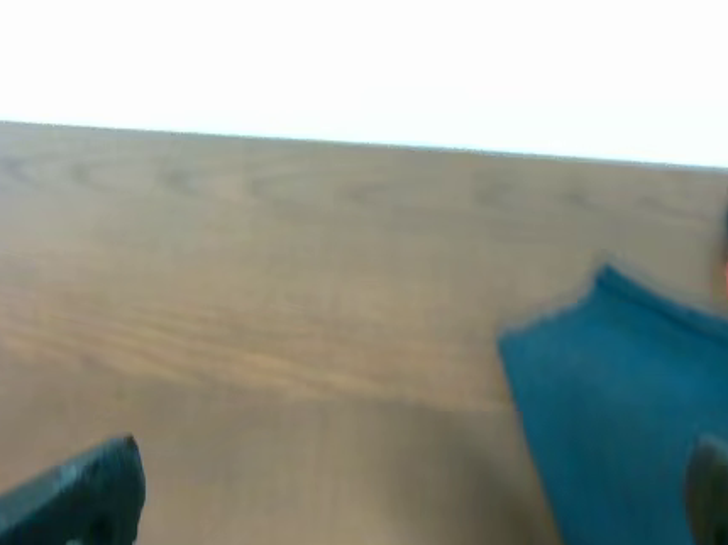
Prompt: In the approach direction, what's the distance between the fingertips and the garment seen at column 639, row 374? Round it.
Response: In the pointing direction, the distance still to close between the jaws and the garment seen at column 639, row 374 is 25 centimeters.

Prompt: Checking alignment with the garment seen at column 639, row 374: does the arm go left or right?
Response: In the photo, the garment seen at column 639, row 374 is found to the right of the gripper.

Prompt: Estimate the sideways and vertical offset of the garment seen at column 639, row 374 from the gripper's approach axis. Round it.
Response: To line the gripper up with the garment seen at column 639, row 374 in its own frame, it should move 16 centimeters right and 15 centimeters down.

